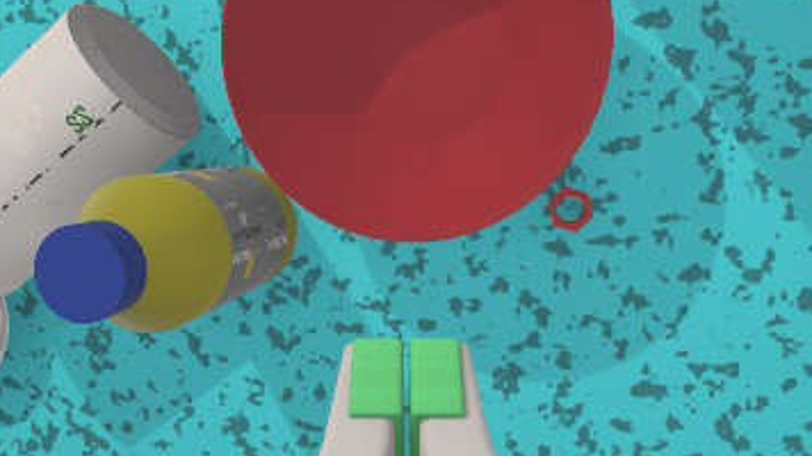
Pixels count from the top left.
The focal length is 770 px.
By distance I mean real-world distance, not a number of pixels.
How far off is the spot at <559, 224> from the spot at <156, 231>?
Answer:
6 inches.
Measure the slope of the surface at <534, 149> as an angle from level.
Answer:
49 degrees.
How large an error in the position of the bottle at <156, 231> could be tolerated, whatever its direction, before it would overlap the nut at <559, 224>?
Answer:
4 inches.
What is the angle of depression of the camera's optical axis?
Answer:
78 degrees.
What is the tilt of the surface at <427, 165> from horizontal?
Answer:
42 degrees.
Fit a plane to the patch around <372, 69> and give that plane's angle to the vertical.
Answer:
90 degrees.
